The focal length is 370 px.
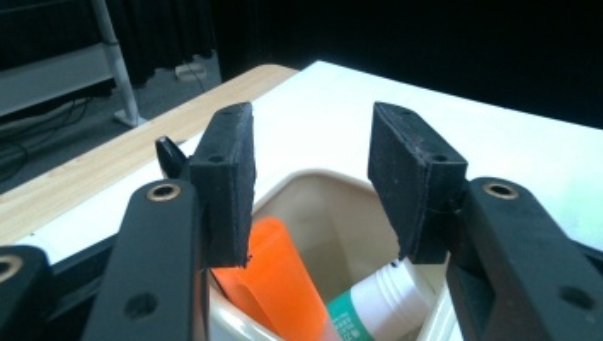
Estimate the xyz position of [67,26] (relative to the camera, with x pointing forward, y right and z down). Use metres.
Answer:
(1.380, -0.911, -0.560)

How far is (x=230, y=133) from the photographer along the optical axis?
0.087 m

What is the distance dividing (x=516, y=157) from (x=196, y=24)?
2.188 metres

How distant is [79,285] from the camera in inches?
2.63

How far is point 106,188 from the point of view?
12.04 inches

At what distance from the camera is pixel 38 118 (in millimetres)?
1740

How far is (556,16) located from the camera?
24.39 inches

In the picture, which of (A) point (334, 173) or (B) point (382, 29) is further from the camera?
(B) point (382, 29)

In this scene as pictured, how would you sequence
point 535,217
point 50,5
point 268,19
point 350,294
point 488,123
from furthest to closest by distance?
point 50,5 > point 268,19 > point 488,123 > point 350,294 > point 535,217

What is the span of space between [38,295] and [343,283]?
0.502 ft

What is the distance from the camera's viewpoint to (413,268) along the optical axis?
0.145 metres

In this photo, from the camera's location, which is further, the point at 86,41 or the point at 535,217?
the point at 86,41

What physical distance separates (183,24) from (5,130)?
1.052 metres

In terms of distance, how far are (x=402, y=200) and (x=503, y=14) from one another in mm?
736

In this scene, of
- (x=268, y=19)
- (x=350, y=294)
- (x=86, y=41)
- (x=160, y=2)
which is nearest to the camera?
(x=350, y=294)

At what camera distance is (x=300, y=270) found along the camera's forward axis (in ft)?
0.372

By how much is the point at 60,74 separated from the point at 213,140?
1651 millimetres

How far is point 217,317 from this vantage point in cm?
10.2

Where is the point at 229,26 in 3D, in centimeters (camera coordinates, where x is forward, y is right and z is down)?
(124.3, -24.9, -49.5)

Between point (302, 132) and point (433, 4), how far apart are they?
0.544 m

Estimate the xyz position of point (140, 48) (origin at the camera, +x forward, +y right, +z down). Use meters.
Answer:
(1.939, -0.869, -0.658)

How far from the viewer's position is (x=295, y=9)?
39.72 inches

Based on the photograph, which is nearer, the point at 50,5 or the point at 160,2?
the point at 50,5
